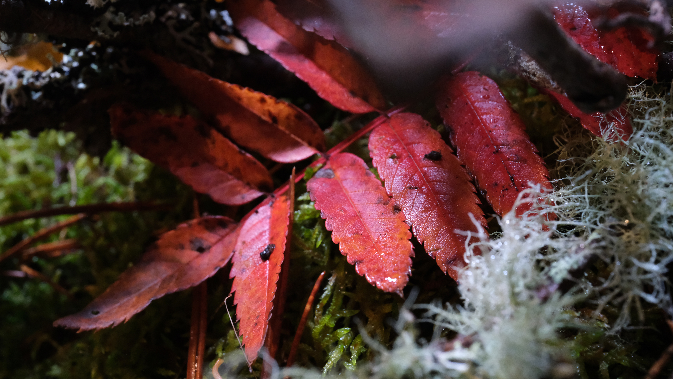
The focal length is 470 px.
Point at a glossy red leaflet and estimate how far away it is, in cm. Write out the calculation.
Location: (161, 273)
Opposite edges: (55, 325), (235, 224)
Size in the image = sqrt((235 - 55)^2 + (325 - 224)^2) = 206 px
True size ≈ 3.9 cm
Depth = focal length * true size / size in the image = 470 * 3.9 / 206 = 8.9 cm
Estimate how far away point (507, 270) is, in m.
0.065
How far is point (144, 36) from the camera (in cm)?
10.1
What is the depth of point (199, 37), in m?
0.104
